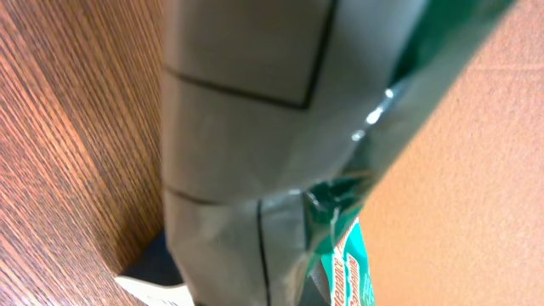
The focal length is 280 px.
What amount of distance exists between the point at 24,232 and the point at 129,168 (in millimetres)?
50

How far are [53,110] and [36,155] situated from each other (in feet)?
0.067

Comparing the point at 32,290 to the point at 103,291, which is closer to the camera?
the point at 32,290

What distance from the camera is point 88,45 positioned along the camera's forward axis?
12.5 centimetres

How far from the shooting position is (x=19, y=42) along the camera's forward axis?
10.6 cm

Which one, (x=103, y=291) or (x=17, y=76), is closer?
(x=17, y=76)

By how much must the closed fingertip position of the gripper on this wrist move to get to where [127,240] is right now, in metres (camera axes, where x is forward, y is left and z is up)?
(0.058, 0.079, -0.014)

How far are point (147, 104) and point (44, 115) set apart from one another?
0.155 feet

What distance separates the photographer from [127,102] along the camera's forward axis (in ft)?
0.468

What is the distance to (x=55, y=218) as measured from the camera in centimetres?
12.3

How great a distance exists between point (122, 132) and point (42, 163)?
3.7cm

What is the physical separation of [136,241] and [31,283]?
47 mm

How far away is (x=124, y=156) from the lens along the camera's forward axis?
0.145 meters

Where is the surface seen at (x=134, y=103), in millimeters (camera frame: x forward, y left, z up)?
(146, 71, 26)

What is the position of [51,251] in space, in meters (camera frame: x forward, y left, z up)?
(0.124, 0.099, -0.045)

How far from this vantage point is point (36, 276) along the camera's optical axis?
0.121 meters

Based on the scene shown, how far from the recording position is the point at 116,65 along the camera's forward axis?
0.136 meters

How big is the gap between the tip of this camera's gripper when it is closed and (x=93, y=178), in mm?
97

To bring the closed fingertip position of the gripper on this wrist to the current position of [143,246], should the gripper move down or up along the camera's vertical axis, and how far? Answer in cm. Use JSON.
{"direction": "down", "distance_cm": 2.0}

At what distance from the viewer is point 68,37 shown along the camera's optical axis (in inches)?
4.65

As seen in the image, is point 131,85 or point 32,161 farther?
point 131,85

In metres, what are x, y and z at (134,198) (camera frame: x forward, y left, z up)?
(0.153, 0.075, -0.026)

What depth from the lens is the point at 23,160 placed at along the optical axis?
0.111m

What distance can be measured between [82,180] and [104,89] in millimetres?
45
